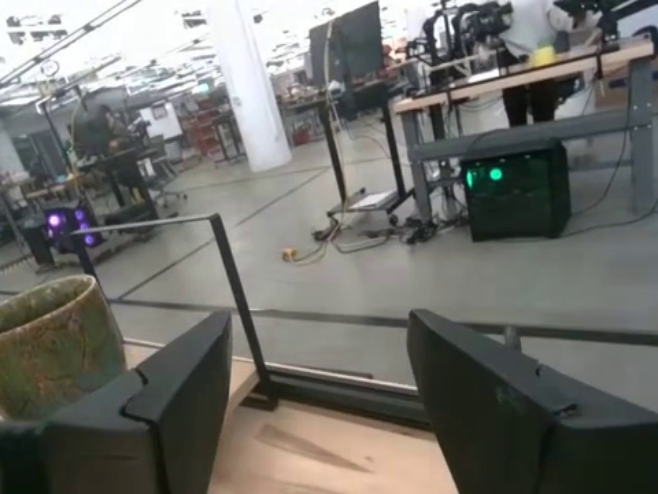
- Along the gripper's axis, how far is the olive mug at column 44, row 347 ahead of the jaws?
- approx. 156 mm
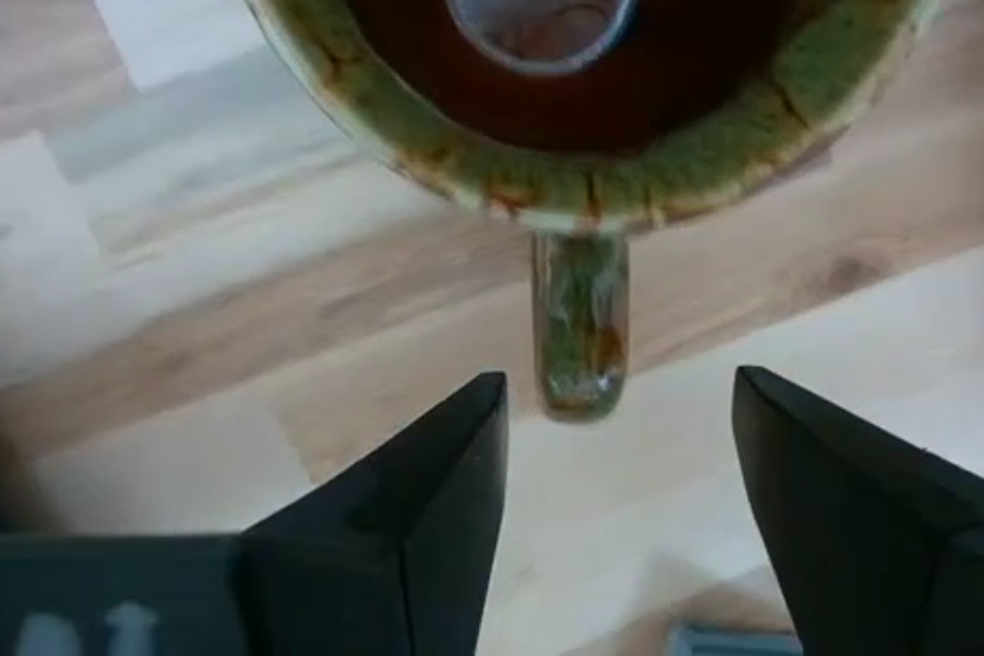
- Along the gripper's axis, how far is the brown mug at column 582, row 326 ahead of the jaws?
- approx. 12 mm
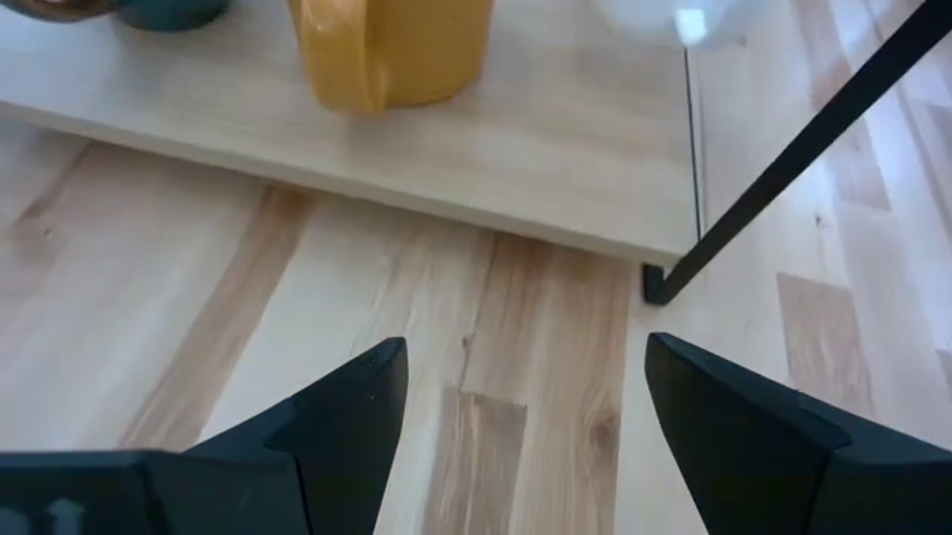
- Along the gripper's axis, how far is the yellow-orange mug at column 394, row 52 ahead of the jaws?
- approx. 130 mm
